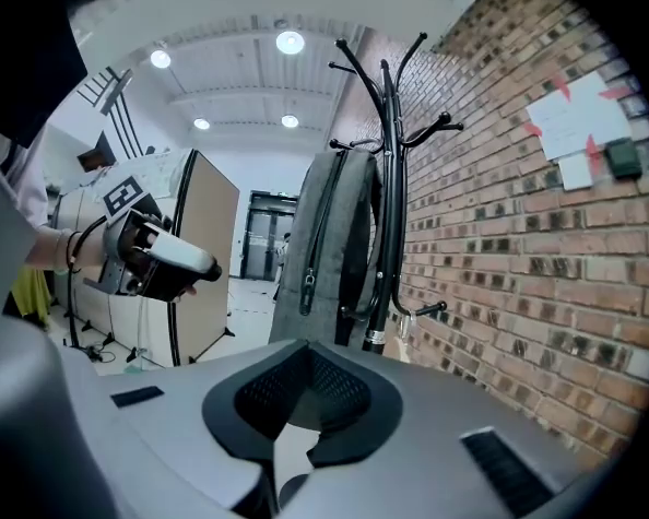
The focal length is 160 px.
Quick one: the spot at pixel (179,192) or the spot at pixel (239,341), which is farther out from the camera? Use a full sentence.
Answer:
When the spot at pixel (239,341) and the spot at pixel (179,192) are compared by camera distance, the farther is the spot at pixel (239,341).
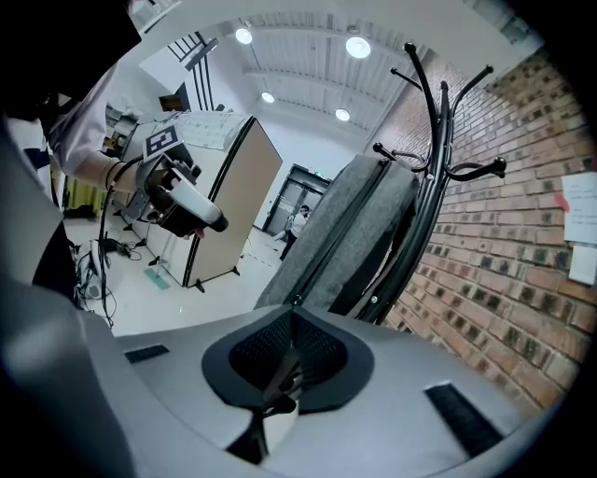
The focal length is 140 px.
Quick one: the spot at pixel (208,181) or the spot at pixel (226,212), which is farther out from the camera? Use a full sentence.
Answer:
When the spot at pixel (226,212) and the spot at pixel (208,181) are compared by camera distance, the farther is the spot at pixel (226,212).
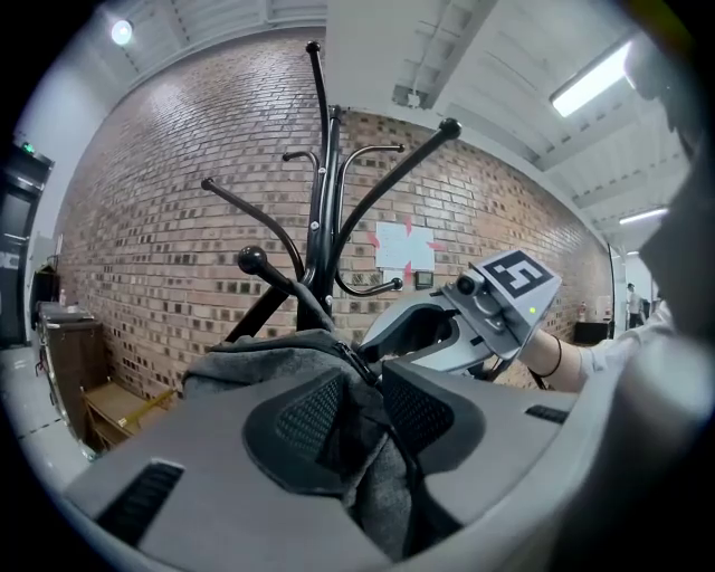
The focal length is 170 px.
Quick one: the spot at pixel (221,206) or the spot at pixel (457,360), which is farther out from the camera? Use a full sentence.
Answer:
When the spot at pixel (457,360) and the spot at pixel (221,206) are compared by camera distance, the farther is the spot at pixel (221,206).
